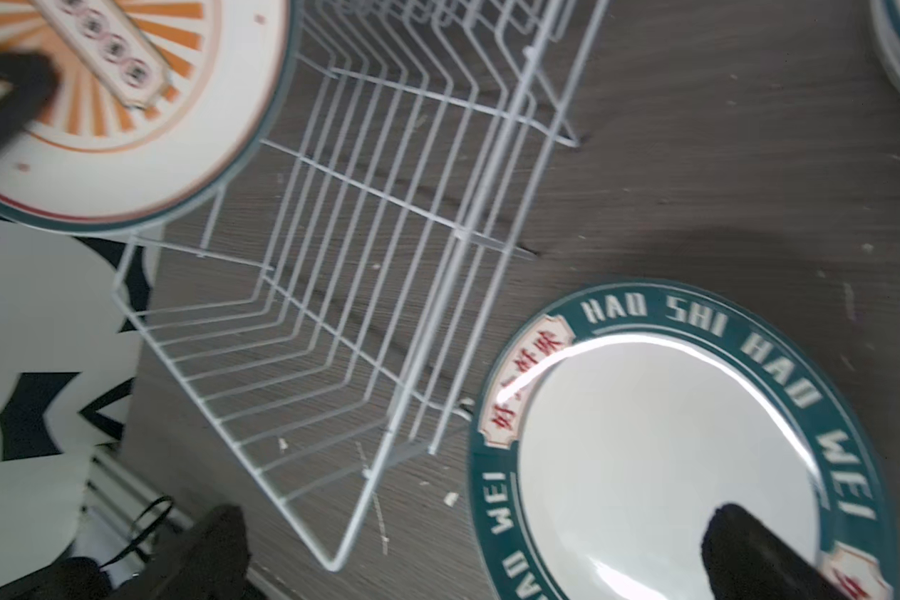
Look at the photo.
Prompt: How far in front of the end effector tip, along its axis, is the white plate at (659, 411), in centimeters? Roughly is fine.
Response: around 11 centimeters

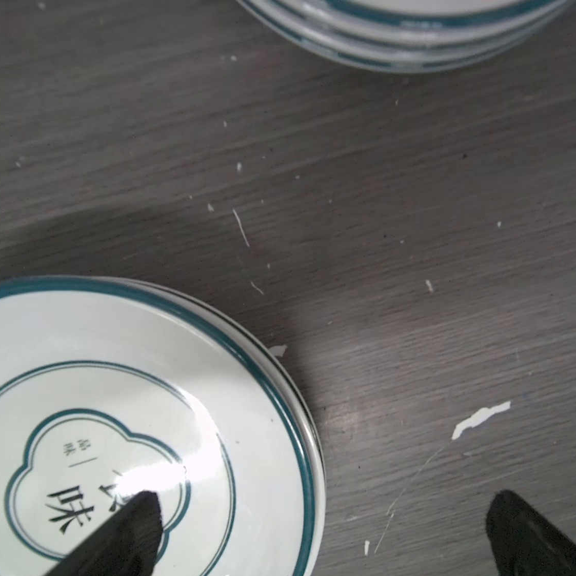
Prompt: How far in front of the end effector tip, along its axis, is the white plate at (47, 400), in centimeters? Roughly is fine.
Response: around 4 centimeters

